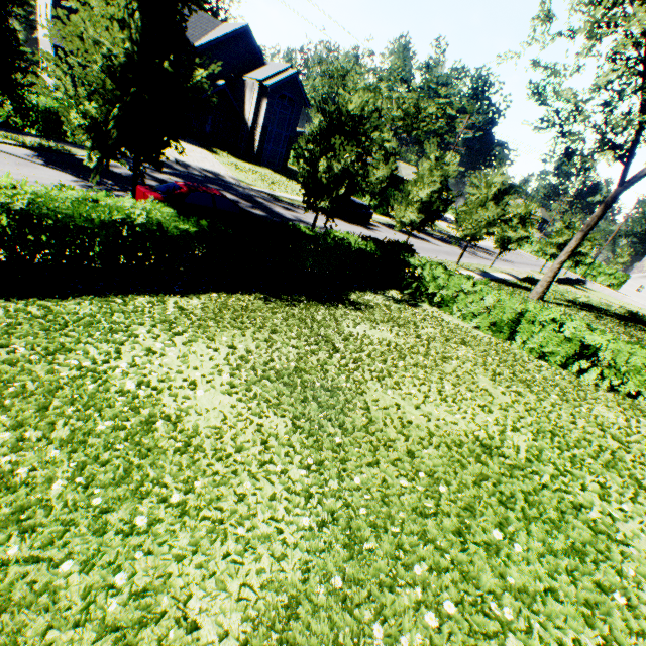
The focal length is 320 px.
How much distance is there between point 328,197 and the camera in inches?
496

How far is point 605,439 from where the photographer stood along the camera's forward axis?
5.86 meters

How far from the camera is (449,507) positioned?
140 inches

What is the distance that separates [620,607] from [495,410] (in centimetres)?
377

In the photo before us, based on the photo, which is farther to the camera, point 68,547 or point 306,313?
point 306,313

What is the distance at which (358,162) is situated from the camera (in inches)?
493

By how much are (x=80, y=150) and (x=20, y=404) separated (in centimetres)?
1903

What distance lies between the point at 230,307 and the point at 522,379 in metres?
7.64

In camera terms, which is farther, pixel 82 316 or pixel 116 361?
pixel 82 316

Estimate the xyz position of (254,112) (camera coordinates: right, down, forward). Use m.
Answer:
(-6.81, -21.03, 32.28)

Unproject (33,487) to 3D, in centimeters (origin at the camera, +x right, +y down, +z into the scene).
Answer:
(-267, 152, 299)

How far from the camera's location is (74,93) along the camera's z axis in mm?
7445

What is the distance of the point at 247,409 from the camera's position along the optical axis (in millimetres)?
4566

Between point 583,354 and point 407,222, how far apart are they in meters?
11.2

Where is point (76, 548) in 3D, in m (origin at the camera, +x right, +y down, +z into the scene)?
(-2.05, 1.87, 2.68)

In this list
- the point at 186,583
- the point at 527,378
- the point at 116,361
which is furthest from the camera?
the point at 527,378

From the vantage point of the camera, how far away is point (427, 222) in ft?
59.1

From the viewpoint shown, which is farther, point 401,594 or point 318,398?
point 318,398

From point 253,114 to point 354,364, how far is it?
34.4 metres

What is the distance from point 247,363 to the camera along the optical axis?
18.9ft

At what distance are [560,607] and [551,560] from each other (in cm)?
50

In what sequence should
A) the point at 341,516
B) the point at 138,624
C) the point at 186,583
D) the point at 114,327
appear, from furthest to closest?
the point at 114,327 > the point at 341,516 > the point at 186,583 > the point at 138,624

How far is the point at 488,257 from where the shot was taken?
38094 millimetres
